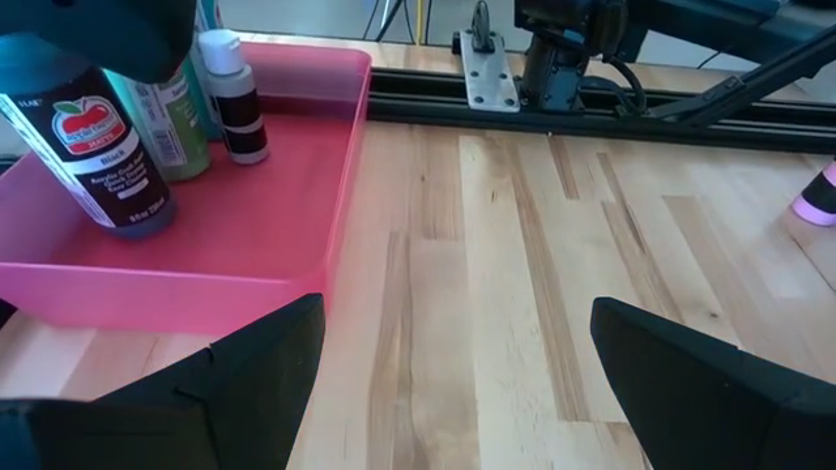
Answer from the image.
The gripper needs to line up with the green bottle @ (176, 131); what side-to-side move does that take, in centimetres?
left: 18.4 cm
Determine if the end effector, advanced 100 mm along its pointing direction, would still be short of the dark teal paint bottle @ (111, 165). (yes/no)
yes
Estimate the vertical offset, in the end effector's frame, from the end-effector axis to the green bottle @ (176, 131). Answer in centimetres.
up: 2.6 cm
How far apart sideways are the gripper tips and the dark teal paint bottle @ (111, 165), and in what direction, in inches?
left: 7.4 in
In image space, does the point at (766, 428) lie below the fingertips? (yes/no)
yes
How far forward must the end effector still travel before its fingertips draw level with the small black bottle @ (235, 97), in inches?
9.0 in
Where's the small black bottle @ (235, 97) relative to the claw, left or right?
left
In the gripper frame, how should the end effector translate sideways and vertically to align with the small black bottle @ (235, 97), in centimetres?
left: 14.7 cm, then up: 4.8 cm
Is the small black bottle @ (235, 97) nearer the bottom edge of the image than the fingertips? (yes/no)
no
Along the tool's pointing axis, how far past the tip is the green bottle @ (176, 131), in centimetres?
20.8 cm
